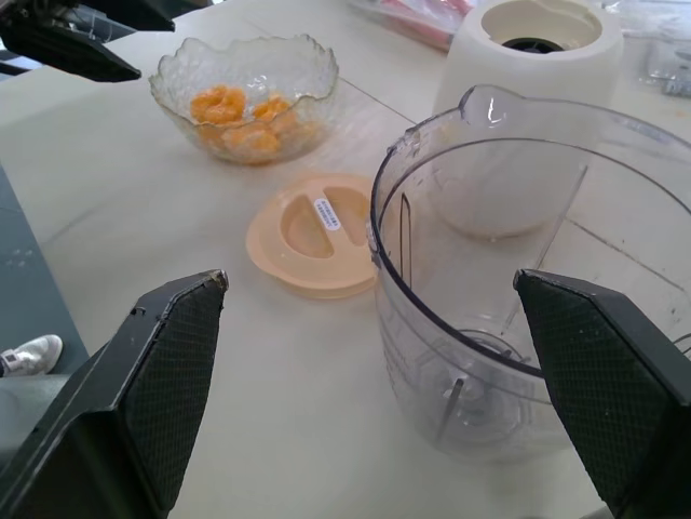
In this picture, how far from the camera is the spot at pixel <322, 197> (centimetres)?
about 35.9 cm
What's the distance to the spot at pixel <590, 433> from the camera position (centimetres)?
about 7.3 cm
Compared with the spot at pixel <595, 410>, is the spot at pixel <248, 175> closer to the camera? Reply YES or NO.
NO
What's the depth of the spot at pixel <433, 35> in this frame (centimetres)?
about 53.8 cm
